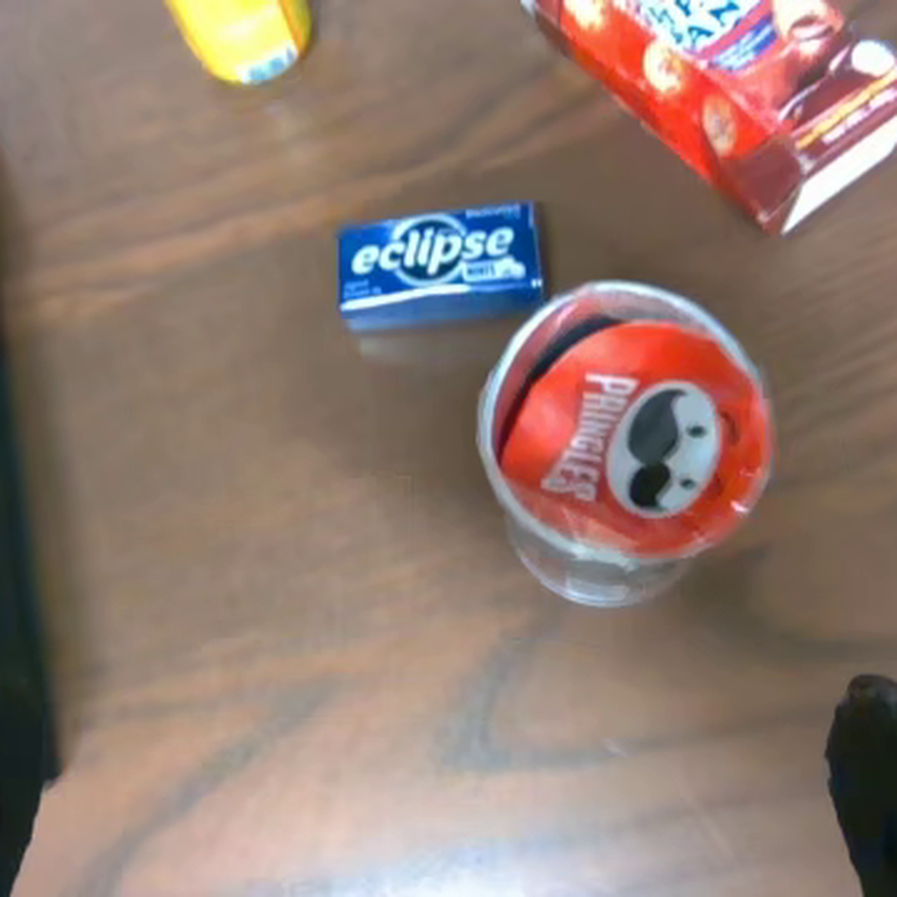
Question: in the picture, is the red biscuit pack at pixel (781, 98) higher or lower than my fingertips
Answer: Higher

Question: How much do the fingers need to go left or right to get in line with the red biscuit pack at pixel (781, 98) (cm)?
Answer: Right by 11.8 centimetres

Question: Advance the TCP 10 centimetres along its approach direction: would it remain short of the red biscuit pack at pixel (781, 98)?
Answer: Yes

